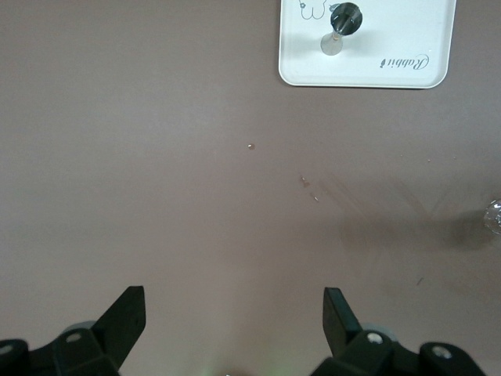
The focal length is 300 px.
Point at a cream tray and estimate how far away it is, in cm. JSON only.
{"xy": [407, 70], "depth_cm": 56.3}
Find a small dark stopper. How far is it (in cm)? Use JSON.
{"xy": [345, 16], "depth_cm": 44.9}
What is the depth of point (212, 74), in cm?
58.7
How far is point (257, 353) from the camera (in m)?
0.675
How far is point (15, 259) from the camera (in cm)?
67.6
